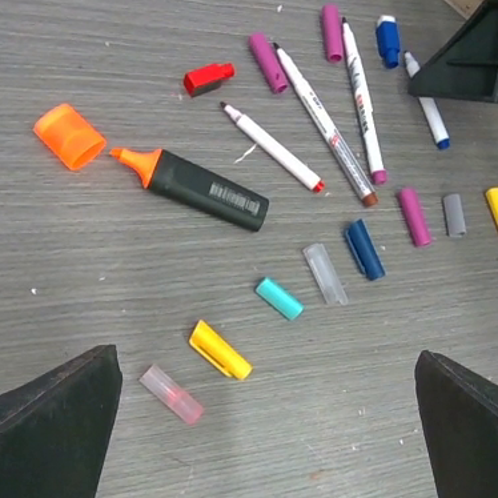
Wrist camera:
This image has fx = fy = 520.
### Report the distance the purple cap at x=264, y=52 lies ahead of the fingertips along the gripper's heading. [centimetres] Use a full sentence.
To be level with the purple cap at x=264, y=52, the gripper must still advance 28 centimeters.

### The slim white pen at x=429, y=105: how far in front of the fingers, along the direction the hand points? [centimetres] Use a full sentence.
The approach depth from the fingertips to the slim white pen at x=429, y=105 is about 29 centimeters.

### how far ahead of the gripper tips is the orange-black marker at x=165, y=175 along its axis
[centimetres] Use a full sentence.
The axial distance from the jaws to the orange-black marker at x=165, y=175 is 17 centimeters.

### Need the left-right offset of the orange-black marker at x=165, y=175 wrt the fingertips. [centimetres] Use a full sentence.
The left/right displacement of the orange-black marker at x=165, y=175 relative to the tool tip is 6 centimeters to the left.

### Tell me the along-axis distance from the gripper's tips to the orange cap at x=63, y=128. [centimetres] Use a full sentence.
The axial distance from the jaws to the orange cap at x=63, y=128 is 18 centimeters.

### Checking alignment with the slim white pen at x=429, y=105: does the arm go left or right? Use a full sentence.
In the photo, the slim white pen at x=429, y=105 is found to the right of the gripper.

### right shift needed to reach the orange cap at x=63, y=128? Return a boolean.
false

